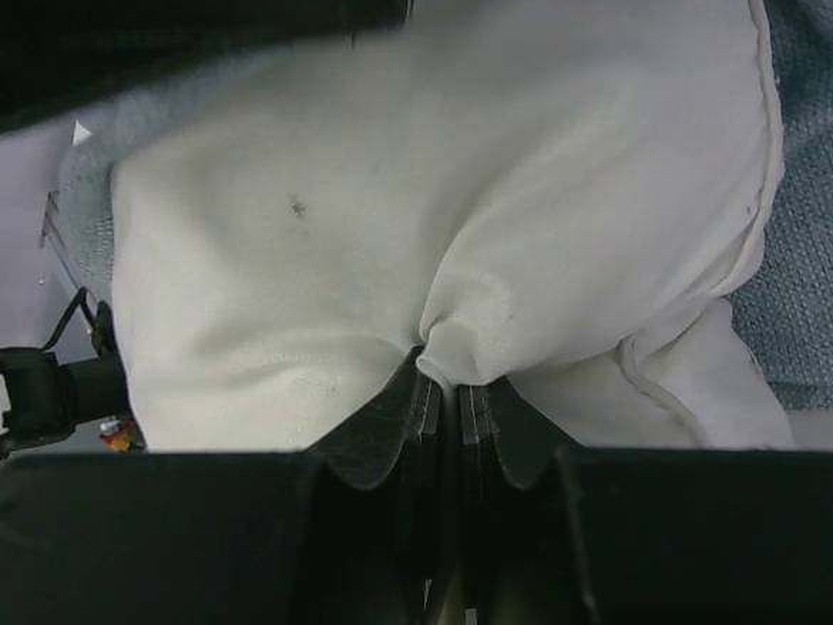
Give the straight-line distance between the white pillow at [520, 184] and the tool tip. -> About 5.0 cm.
